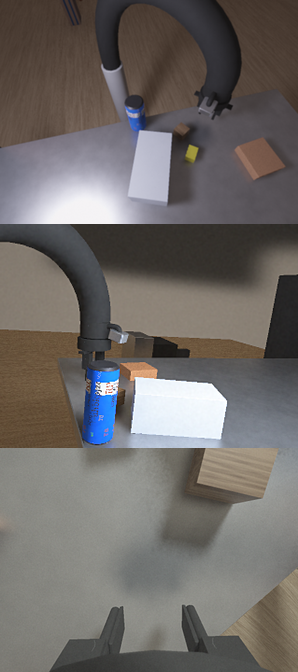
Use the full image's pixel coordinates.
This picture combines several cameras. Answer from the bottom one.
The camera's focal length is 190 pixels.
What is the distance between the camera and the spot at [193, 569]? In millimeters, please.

About 141 millimeters.

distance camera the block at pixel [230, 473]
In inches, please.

About 3.7 inches from the camera.

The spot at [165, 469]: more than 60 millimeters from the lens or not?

Yes.

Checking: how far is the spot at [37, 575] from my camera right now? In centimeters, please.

Roughly 14.1 centimeters.

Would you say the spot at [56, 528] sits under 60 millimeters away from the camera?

No.

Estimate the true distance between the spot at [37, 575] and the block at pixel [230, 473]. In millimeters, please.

143 millimeters

